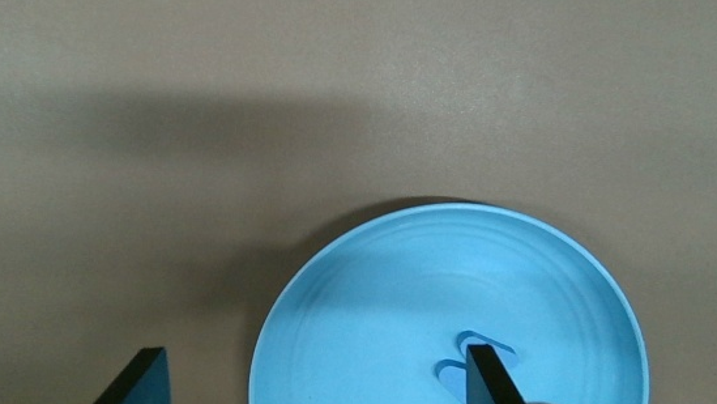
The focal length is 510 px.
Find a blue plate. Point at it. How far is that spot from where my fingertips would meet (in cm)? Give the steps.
Where the fingertips would meet: pixel (318, 352), depth ≈ 16.4 cm
Blue plate: pixel (355, 382), depth ≈ 26.6 cm
Ahead = object depth - fingertip depth = 26.6 - 16.4 = 10.2 cm
Right of the fingertips ≈ 1.3 cm
Down from the fingertips ≈ 5.3 cm
Distance = sqrt(ahead^2 + right^2 + down^2) = sqrt(10.2^2 + 1.3^2 + 5.3^2) = 11.6 cm
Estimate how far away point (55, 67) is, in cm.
25.2
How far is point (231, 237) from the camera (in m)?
0.262
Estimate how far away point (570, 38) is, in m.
0.253
